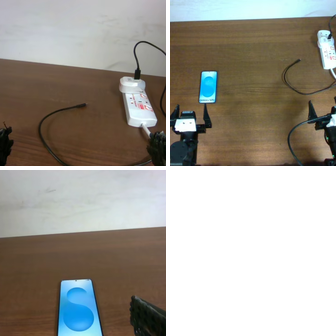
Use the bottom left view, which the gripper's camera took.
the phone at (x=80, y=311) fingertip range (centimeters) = 20.6
